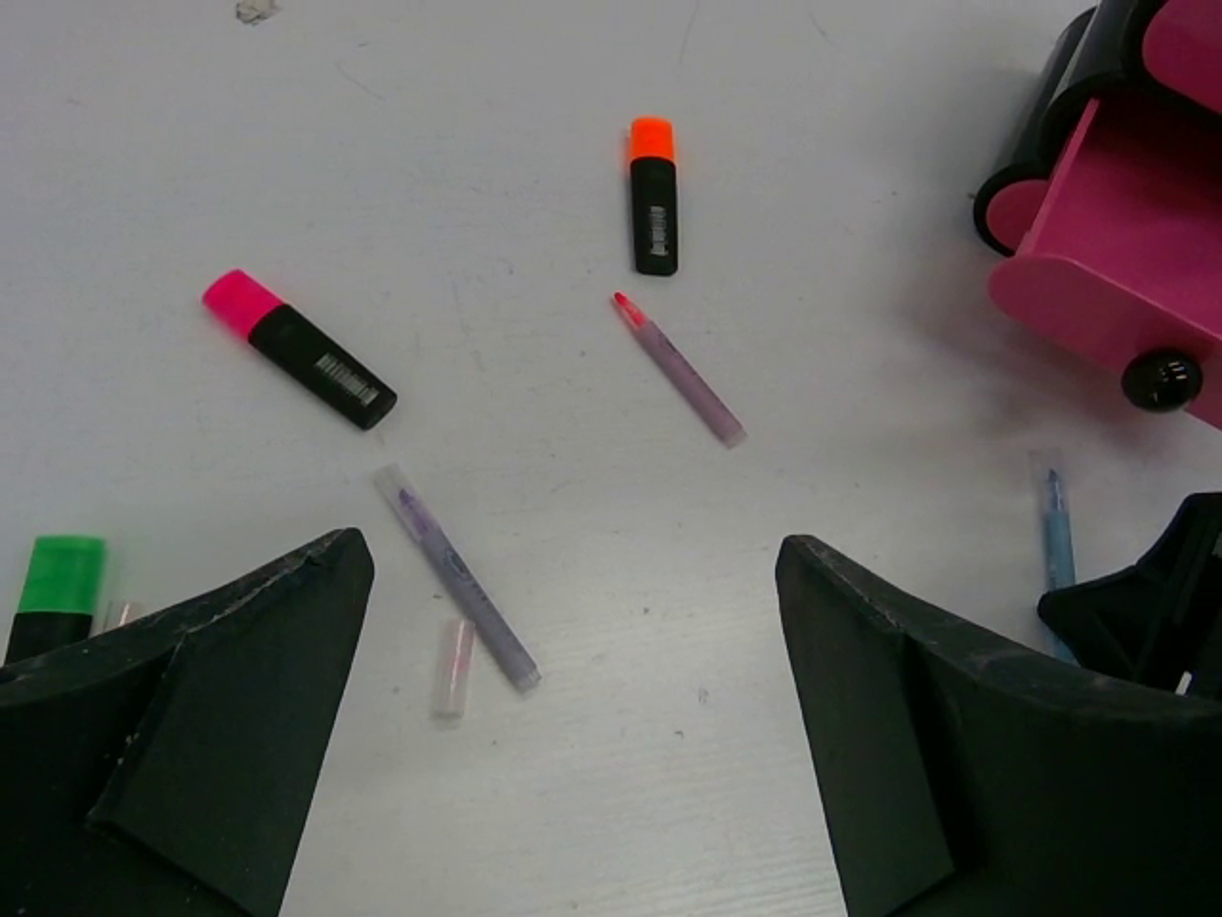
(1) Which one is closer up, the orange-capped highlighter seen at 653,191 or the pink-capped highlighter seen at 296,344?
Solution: the pink-capped highlighter
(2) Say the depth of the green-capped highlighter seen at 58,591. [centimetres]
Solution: around 29.7 centimetres
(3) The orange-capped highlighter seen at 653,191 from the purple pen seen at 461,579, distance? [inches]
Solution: around 9.6 inches
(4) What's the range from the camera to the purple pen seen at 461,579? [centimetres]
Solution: around 33.4 centimetres
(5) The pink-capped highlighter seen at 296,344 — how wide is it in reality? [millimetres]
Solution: around 26 millimetres
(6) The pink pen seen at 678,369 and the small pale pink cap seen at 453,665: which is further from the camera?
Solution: the pink pen
